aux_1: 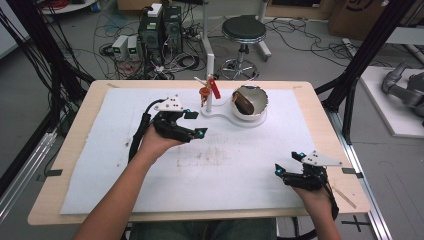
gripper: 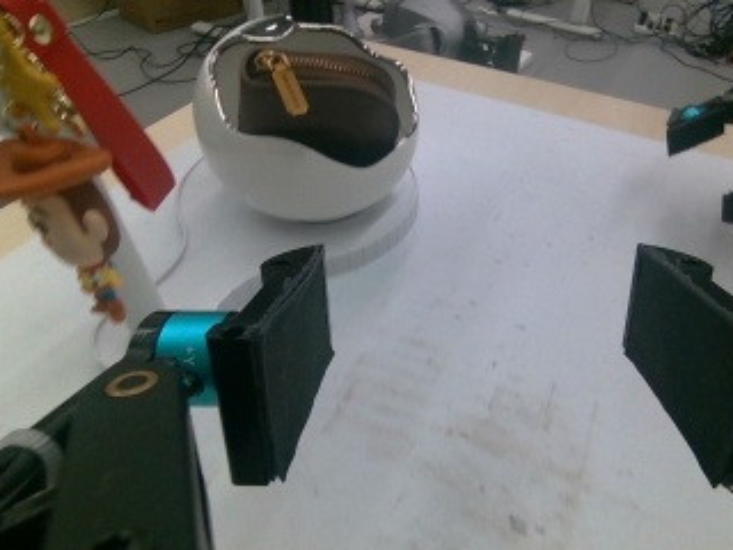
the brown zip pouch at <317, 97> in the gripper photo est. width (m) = 0.044
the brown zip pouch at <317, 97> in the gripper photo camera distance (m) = 0.240
